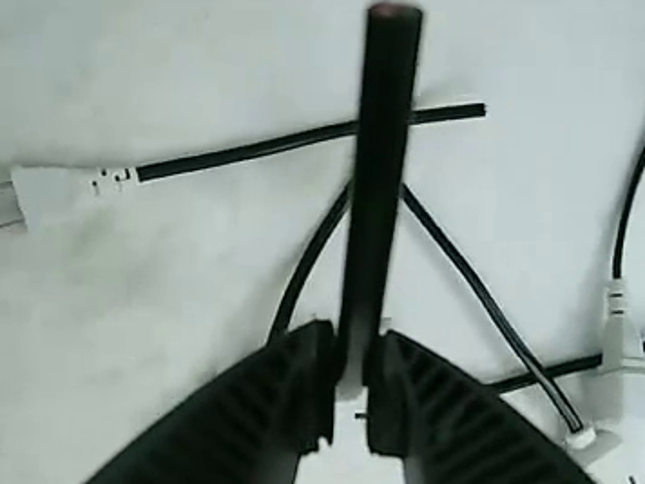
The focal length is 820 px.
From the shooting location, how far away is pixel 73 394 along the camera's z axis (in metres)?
0.286

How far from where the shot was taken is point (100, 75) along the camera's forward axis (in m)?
0.293

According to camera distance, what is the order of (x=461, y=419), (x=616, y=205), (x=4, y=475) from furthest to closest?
(x=616, y=205), (x=4, y=475), (x=461, y=419)

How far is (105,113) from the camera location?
0.293m

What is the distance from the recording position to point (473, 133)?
1.074 ft

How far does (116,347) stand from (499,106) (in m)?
0.174

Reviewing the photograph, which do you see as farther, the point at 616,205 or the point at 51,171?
the point at 616,205

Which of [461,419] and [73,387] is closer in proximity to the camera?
[461,419]

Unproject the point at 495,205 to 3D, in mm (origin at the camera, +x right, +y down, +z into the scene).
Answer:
(70, -15, 328)

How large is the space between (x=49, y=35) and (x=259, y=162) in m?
0.083

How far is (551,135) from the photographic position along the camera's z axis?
0.337 metres

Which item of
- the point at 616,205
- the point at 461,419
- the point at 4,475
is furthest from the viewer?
the point at 616,205

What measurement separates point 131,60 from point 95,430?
0.422ft

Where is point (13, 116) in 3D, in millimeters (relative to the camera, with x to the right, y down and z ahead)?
(-104, -42, 286)

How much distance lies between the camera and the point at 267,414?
0.110 meters

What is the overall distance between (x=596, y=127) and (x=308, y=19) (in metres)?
0.131

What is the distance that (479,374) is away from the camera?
32.1 centimetres

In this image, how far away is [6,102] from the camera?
286 mm

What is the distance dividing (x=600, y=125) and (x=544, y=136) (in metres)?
0.029

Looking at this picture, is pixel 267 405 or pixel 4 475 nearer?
pixel 267 405

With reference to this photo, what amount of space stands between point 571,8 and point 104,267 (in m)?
0.219

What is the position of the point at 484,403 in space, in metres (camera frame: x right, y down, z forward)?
(0.022, 0.022, 0.111)

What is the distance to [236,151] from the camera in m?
0.300
